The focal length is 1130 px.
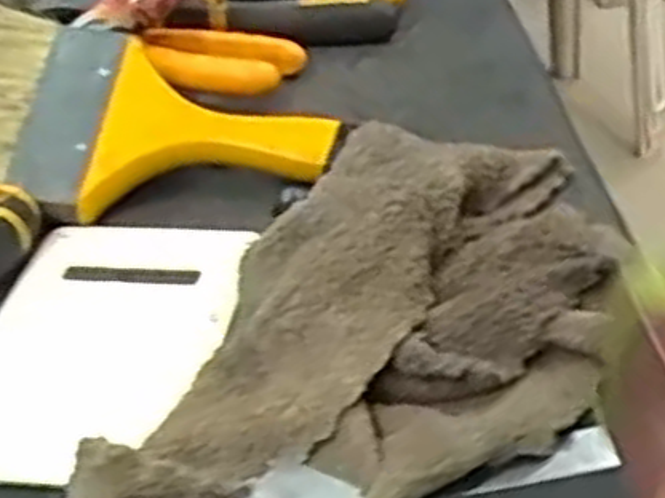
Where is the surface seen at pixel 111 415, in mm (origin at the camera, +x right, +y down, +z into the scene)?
(-82, 62, 419)

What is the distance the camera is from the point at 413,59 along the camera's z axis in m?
0.590

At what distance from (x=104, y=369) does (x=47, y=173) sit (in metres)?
0.109

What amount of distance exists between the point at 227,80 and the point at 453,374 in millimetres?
252

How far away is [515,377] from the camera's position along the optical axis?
0.373 meters

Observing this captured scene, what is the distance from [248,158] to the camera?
0.500 meters

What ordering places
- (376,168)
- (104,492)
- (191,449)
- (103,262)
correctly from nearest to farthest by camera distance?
1. (104,492)
2. (191,449)
3. (376,168)
4. (103,262)

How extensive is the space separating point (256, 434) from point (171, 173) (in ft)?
0.578

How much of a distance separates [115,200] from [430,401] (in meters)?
0.190

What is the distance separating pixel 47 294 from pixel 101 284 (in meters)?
0.021

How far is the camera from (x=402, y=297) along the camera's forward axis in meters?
0.383

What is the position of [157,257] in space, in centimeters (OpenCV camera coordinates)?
(-7.2, 0.4, 46.5)

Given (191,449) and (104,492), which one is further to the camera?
(191,449)

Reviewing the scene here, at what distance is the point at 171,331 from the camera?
43.6 centimetres

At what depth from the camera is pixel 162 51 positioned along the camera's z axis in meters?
0.564

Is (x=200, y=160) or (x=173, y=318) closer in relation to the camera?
(x=173, y=318)

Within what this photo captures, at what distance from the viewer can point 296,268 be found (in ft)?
1.244

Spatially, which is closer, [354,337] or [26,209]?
[354,337]

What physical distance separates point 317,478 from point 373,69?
0.961 ft

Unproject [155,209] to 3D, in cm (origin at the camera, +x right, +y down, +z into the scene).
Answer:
(-7.6, -1.7, 48.9)

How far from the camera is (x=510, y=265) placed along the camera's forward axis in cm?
40.3

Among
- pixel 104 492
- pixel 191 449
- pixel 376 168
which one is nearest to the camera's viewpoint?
pixel 104 492

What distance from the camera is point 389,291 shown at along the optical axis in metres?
0.382
